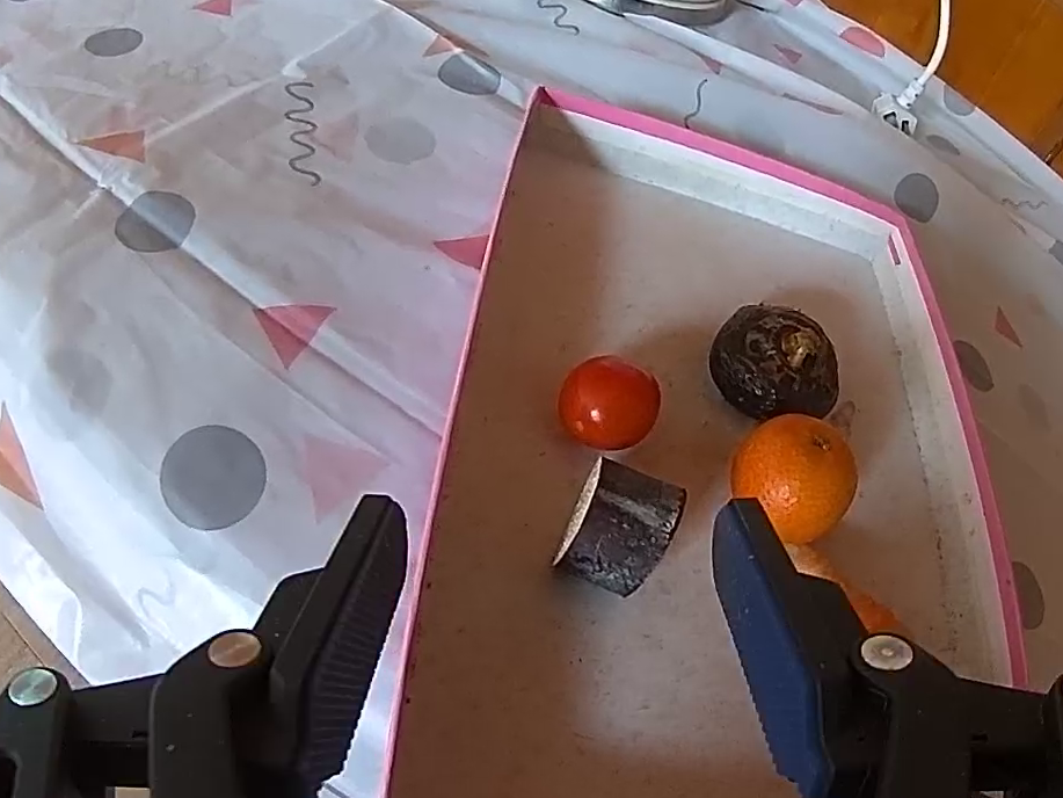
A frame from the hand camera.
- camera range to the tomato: 202mm
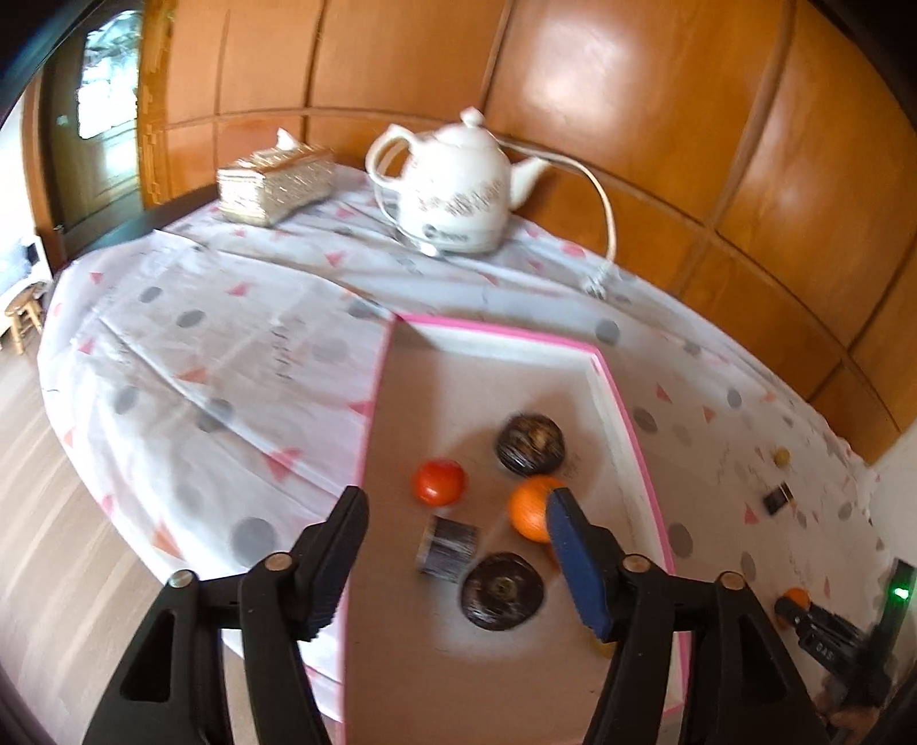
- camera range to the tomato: 191mm
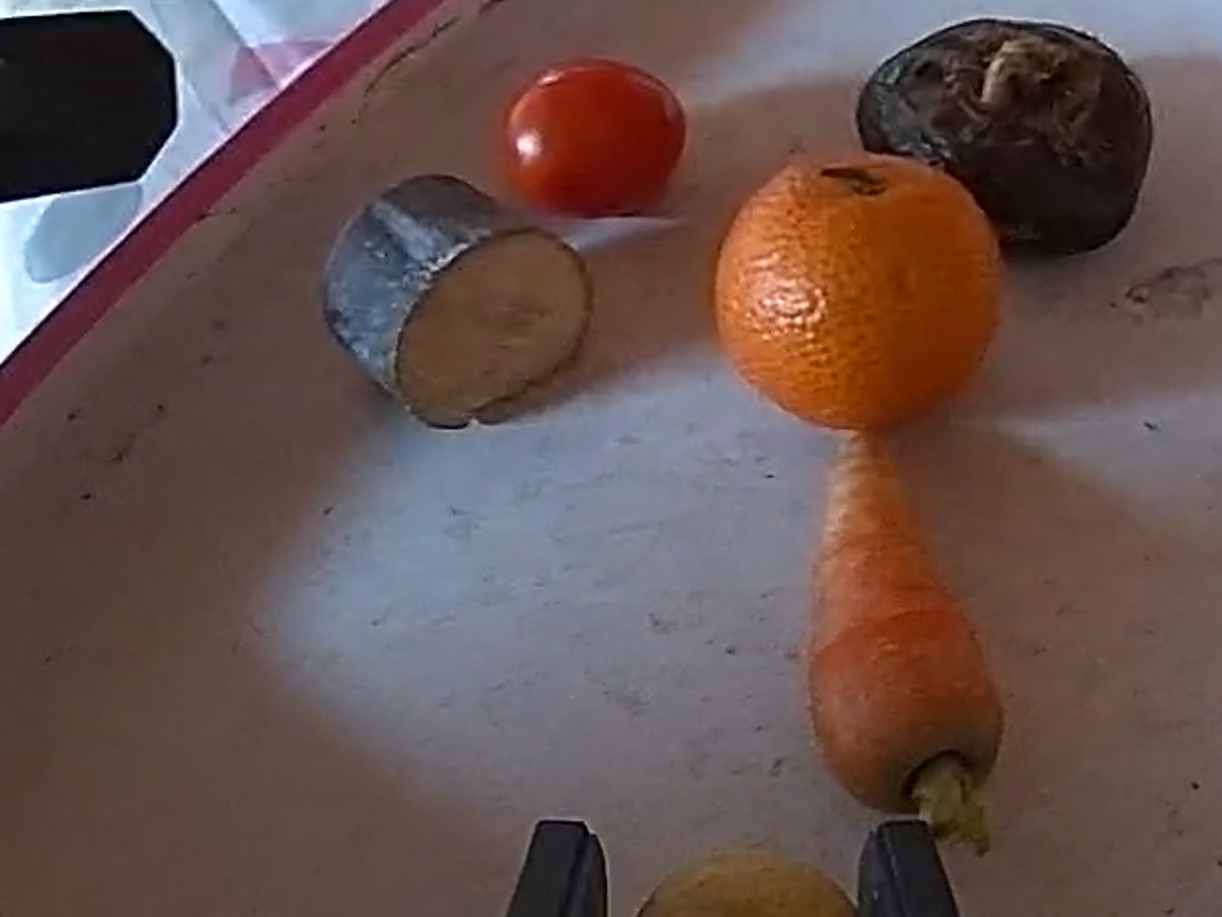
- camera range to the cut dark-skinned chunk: 169mm
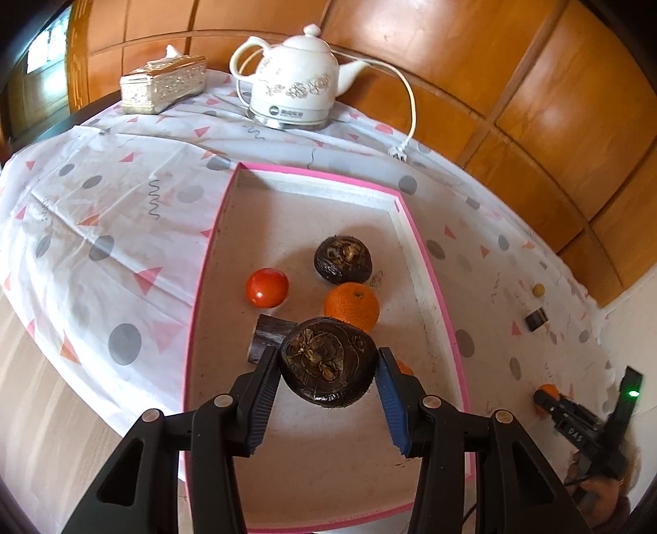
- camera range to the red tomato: 166mm
